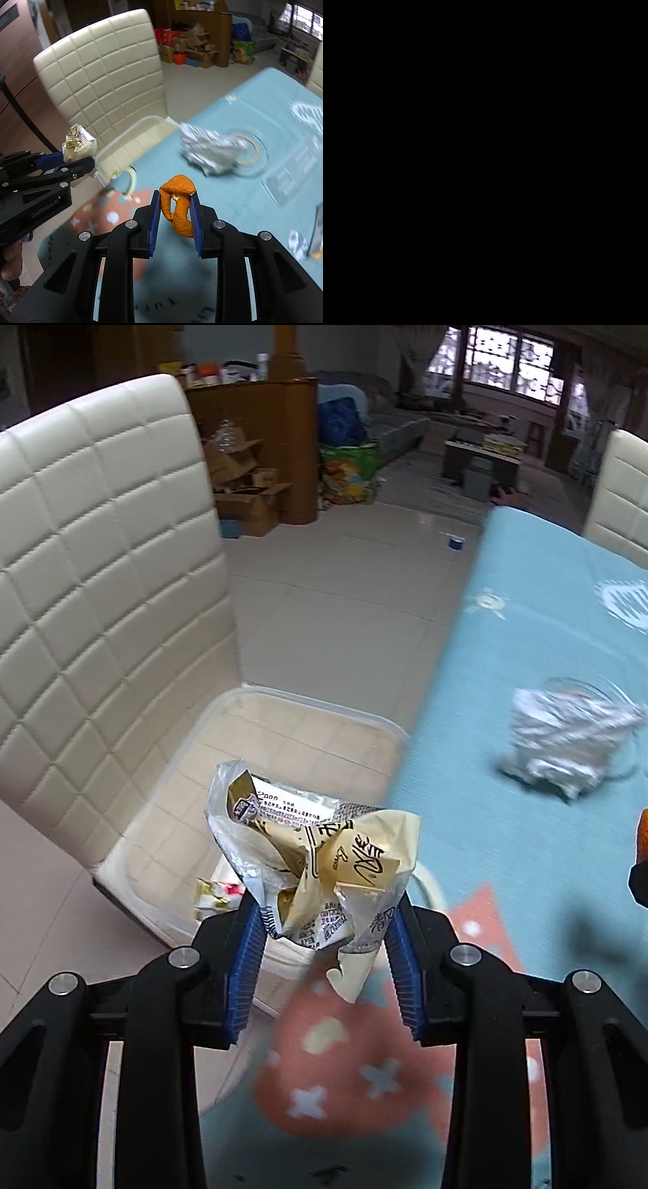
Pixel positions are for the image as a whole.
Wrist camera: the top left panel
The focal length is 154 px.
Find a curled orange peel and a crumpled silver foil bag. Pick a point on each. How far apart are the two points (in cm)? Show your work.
Curled orange peel: pixel (178, 204), depth ~ 10.9 cm
Crumpled silver foil bag: pixel (209, 151), depth ~ 18.1 cm
Gap in the image plane ~ 5.8 cm
Depth gap = 18.1 - 10.9 = 7.2 cm
Distance = sqrt(gap in the image plane**2 + depth gap**2) = sqrt(5.8**2 + 7.2**2) = 9.2 cm
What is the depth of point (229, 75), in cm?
174.6
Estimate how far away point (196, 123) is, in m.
0.261
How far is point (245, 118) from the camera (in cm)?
25.6
